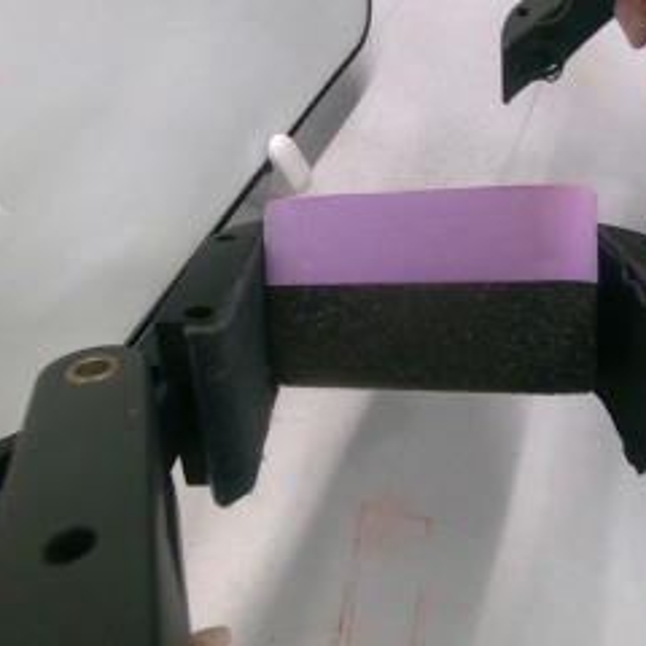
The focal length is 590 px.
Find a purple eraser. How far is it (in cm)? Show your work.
Location: (510, 235)
Opposite edges: (264, 238), (593, 233)
Span in the image = √((593 − 264)² + (238 − 233)²) = 329 px
Real span ≈ 5.5 cm
Distance = focal length × real span ÷ span in the image = 590 × 5.5 ÷ 329 = 9.9 cm
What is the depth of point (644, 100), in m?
0.360
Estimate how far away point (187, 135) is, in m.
0.176
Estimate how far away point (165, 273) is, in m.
0.172
